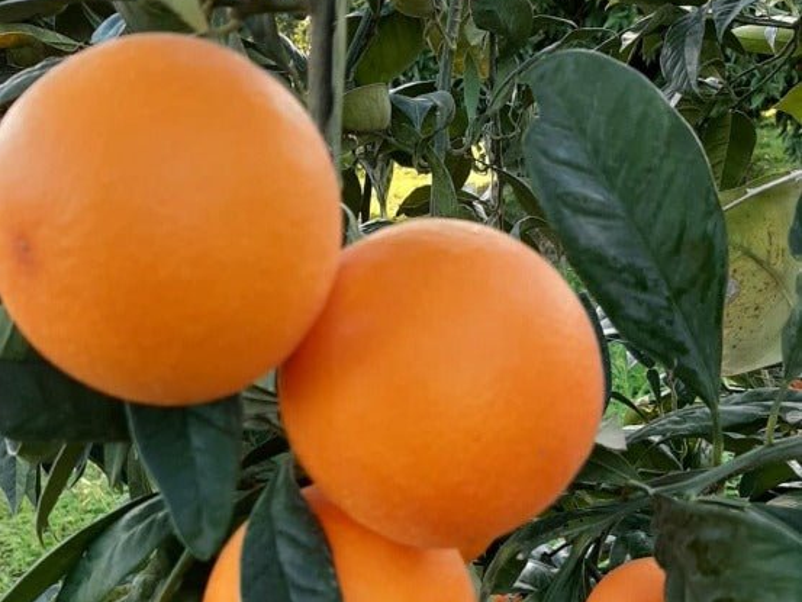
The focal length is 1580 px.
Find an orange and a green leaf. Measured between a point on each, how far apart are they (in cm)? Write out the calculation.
Orange: pixel (161, 219), depth ≈ 30.6 cm
Green leaf: pixel (633, 208), depth ≈ 44.7 cm
Offset in the image plane ≈ 12.1 cm
Depth offset = 44.7 − 30.6 = 14.1 cm
Total distance = √(offset in the image plane² + depth offset²) = √(12.1² + 14.1²) = 18.6 cm
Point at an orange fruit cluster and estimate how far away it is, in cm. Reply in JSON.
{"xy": [356, 341], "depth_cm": 33.9}
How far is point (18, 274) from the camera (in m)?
0.319
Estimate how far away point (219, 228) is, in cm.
30.9
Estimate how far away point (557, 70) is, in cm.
43.7
